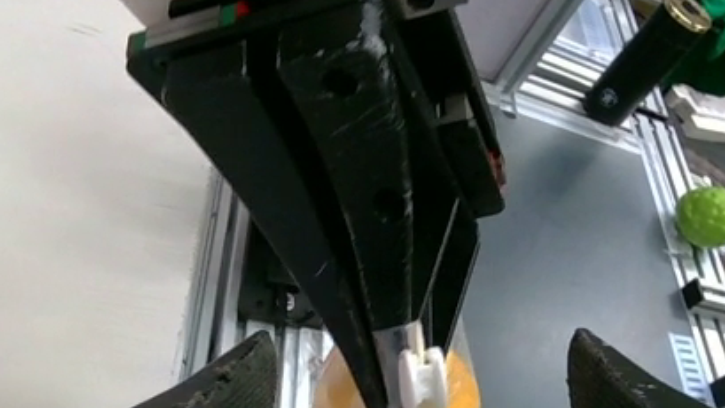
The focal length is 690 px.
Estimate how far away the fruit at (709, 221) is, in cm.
82.8
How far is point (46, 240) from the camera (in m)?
0.50
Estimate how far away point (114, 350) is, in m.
0.48
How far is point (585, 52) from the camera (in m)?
1.02
